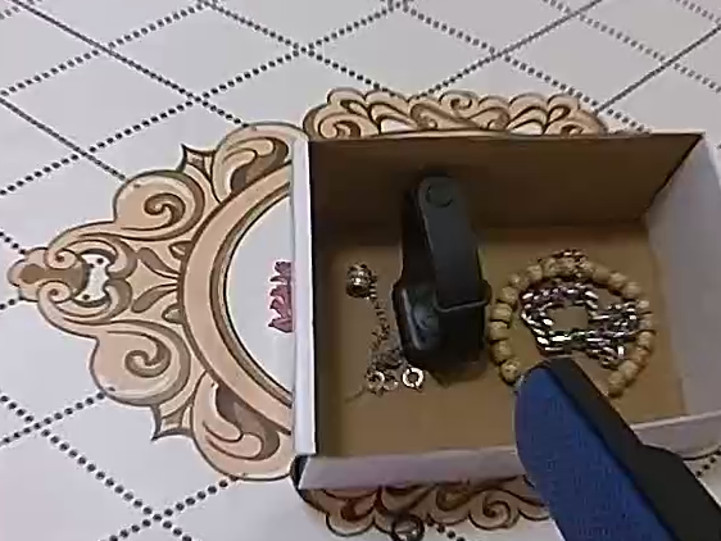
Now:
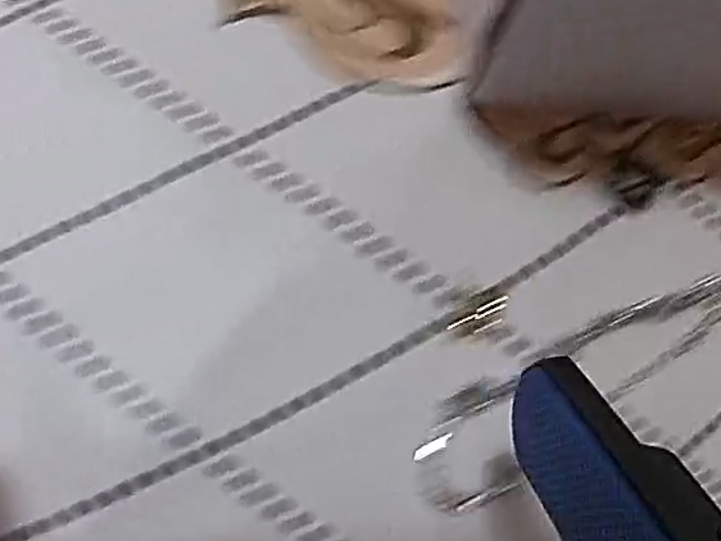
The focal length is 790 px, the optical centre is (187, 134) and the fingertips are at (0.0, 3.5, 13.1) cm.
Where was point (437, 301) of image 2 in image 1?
out of view
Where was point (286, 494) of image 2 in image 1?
out of view
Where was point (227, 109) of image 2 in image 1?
[152, 496]
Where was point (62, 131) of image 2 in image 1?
[58, 503]
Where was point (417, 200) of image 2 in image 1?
out of view
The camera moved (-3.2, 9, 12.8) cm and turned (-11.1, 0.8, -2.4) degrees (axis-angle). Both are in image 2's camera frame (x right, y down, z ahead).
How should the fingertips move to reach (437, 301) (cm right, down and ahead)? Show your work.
Same point in image 1: out of view, so can't triangulate
Depth by eye ≈ 16.2 cm
Right of the camera ≈ 5.4 cm
Down from the camera ≈ 3.6 cm
Offset = (right, down, depth) - fingertips = (5.4, 3.6, 16.2) - (0.0, 3.5, 13.1) = (5.4, 0.1, 3.1) cm
Would the fingertips close on that exact spot? no
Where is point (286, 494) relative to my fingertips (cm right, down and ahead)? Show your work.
Same point in image 1: out of view, so can't triangulate
Depth by eye ≈ 14.7 cm
Right of the camera ≈ 2.0 cm
Down from the camera ≈ 7.3 cm
Offset = (right, down, depth) - fingertips = (2.0, 7.3, 14.7) - (0.0, 3.5, 13.1) = (2.0, 3.8, 1.6) cm
Would the fingertips close on that exact spot? no
